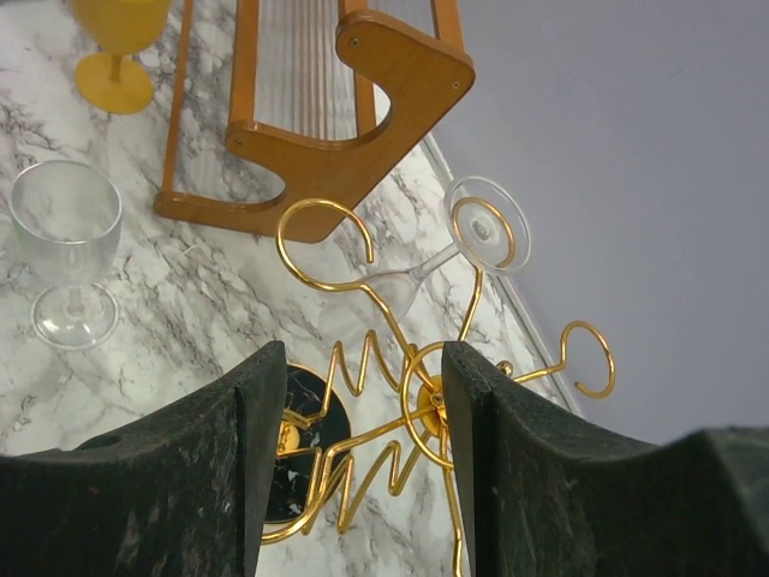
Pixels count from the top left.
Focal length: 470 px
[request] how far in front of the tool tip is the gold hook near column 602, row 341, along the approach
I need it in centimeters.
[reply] 9.0
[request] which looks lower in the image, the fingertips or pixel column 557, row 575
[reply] pixel column 557, row 575
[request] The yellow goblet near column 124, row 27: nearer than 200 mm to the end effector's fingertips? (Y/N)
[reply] N
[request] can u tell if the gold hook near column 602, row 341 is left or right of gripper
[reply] right
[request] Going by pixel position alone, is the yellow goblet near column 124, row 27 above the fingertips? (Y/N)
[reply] Y
